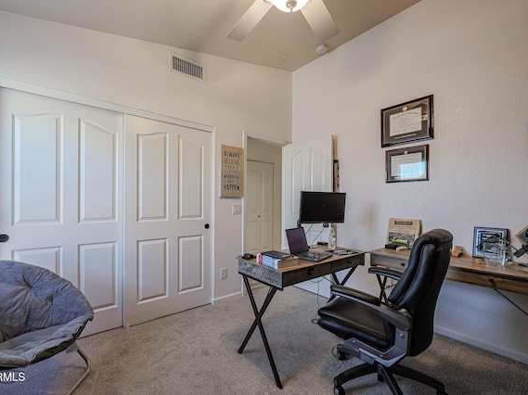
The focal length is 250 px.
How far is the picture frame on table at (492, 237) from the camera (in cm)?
196.4
